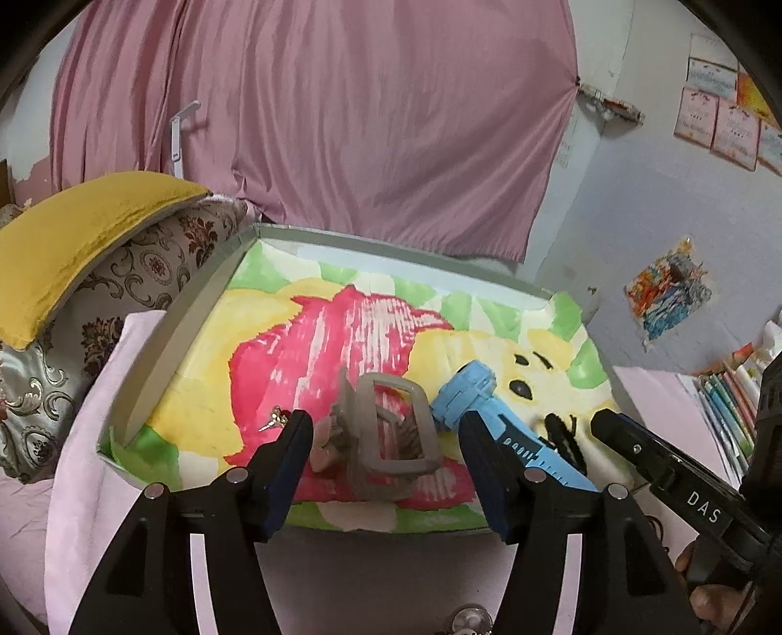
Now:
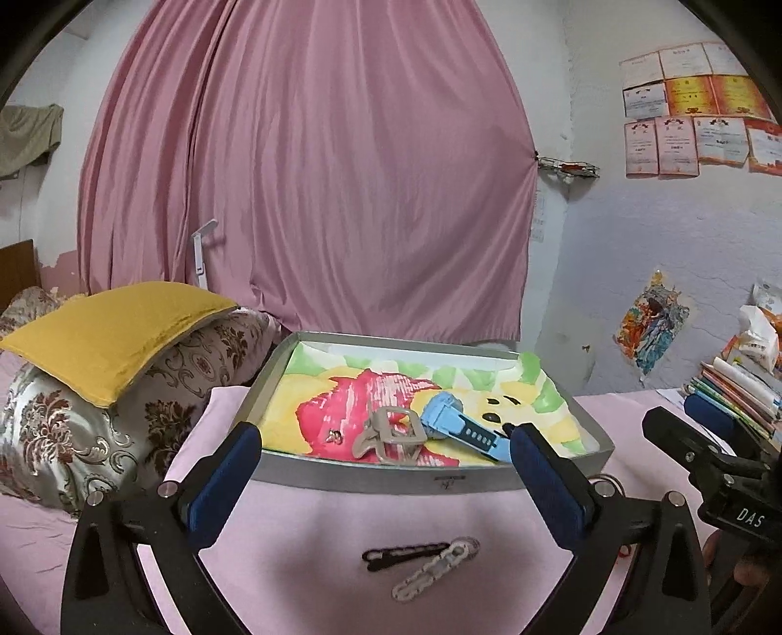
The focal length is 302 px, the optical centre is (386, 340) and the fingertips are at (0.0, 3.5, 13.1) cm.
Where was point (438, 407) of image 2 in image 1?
[466, 395]
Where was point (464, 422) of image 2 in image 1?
[504, 426]
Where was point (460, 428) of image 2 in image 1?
[497, 434]
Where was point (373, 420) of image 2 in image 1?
[348, 407]
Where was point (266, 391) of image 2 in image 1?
[191, 320]
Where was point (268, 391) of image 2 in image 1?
[195, 319]
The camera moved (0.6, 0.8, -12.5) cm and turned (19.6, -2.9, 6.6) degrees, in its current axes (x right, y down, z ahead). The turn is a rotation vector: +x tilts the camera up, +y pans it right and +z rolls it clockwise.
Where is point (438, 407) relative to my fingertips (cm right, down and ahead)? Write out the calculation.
Same point in image 1: (466, 395)
Lens distortion: small
Without the rotation = (466, 395) rotated by (-19.6, 2.9, -6.6) degrees = (508, 503)
Shift in y = 503 − 407 = 96 px
Pixels from centre = 503 − 340 = 163 px
Depth = (focal length × move down − pixels from centre × move ahead) / shift = (302 × 0.8 − 163 × (-12.5)) / 96 = (241.6 − (-2037.5)) / 96 = 2279.1 / 96 = 23.7 cm
Right of the camera ≈ 4.2 cm
Down from the camera ≈ 5.4 cm
Offset = (right, down, depth) − fingertips = (4.2, 5.4, 23.7) − (0.0, 3.5, 13.1) = (4.2, 1.9, 10.6) cm
If I closed now, would that point be between the fingertips? no
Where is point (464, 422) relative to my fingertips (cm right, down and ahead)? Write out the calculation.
Same point in image 1: (504, 426)
Lens distortion: small
Without the rotation = (504, 426) rotated by (-19.6, 2.9, -6.6) degrees = (562, 540)
Shift in y = 540 − 422 = 118 px
Pixels from centre = 540 − 340 = 200 px
Depth = (focal length × move down − pixels from centre × move ahead) / shift = (302 × 0.8 − 200 × (-12.5)) / 118 = (241.6 − (-2500)) / 118 = 2741.6 / 118 = 23.2 cm
Right of the camera ≈ 6.3 cm
Down from the camera ≈ 6.6 cm
Offset = (right, down, depth) − fingertips = (6.3, 6.6, 23.2) − (0.0, 3.5, 13.1) = (6.3, 3.1, 10.1) cm
If I closed now, would that point be between the fingertips? no
